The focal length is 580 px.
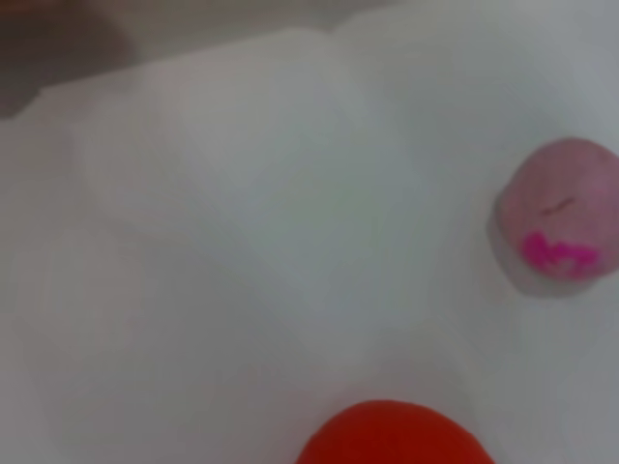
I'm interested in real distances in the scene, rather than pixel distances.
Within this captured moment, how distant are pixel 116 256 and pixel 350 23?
166 mm

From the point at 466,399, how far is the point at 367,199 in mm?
104

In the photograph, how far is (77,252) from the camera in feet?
0.82

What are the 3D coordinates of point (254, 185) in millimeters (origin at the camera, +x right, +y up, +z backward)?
(-29, 23, -273)

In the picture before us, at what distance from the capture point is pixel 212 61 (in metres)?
0.28

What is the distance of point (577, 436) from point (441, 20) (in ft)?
0.72

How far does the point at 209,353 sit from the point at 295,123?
0.12 metres

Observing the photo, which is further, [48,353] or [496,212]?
[496,212]

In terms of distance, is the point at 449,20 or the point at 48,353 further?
the point at 449,20

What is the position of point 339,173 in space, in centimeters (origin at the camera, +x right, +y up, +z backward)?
(1.2, 2.9, -28.4)

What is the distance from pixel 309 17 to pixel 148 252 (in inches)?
5.69

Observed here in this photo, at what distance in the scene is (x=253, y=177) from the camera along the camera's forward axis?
0.27 metres

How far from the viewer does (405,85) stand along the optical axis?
304 millimetres

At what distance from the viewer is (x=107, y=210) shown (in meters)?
0.26

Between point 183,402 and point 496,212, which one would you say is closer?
point 183,402

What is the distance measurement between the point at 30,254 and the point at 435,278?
0.18 meters

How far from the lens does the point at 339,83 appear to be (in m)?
0.29

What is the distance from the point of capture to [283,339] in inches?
10.20

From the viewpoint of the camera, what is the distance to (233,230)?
0.27m

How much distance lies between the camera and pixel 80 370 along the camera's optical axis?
23.8 cm

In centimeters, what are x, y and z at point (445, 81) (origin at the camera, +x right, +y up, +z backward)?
(6.8, 8.0, -30.9)
